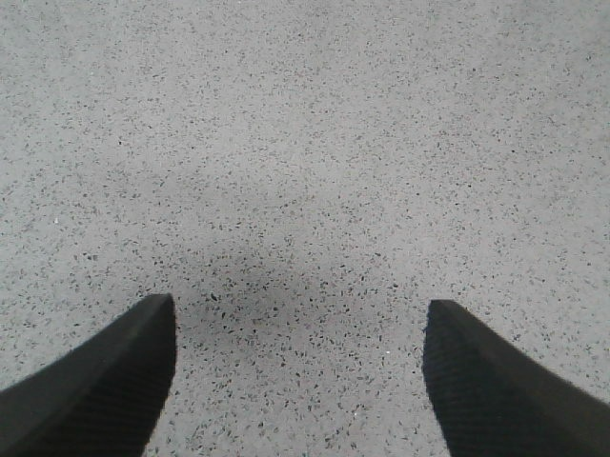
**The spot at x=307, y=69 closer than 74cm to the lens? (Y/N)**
Y

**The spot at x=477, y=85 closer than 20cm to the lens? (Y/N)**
N

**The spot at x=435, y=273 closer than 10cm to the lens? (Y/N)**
N

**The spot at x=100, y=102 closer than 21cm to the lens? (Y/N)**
N

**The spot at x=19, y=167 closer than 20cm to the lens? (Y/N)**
N

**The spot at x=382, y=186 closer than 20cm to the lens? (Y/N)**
N

